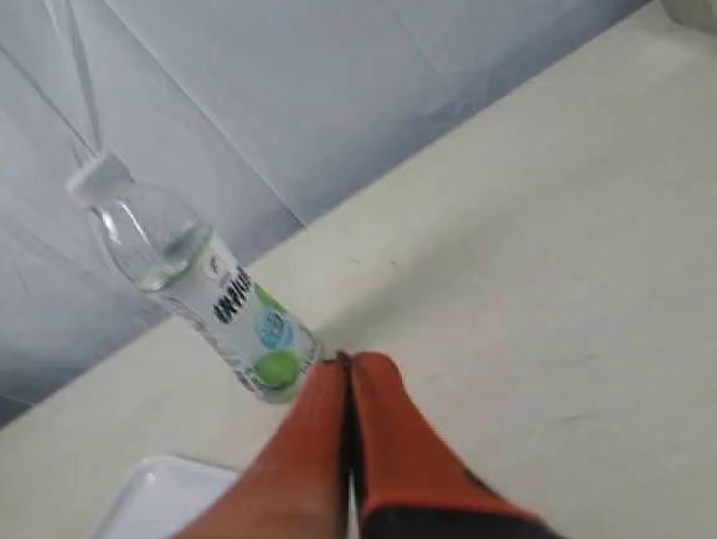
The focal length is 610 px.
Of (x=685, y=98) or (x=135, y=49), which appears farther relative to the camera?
(x=135, y=49)

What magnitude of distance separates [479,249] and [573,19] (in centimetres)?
36.2

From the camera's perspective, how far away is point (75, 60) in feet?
2.126

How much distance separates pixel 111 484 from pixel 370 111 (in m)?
0.476

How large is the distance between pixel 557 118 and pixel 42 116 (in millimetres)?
552

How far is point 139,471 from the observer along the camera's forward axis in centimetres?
53.5

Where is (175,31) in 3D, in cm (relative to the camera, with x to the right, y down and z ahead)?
(-19.6, -25.4, 64.3)

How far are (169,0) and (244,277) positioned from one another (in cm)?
34.4

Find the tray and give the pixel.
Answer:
[155, 504]

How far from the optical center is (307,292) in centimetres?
60.4

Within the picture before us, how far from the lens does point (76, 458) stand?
636 mm

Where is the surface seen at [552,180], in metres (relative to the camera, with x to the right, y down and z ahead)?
(0.157, -0.072, 0.496)

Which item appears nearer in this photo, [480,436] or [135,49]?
[480,436]

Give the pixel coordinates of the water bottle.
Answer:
(207, 291)

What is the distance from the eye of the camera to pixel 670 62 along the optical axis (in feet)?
1.702

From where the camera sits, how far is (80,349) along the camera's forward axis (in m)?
0.870

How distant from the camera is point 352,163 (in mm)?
752

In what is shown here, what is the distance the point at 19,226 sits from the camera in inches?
29.76
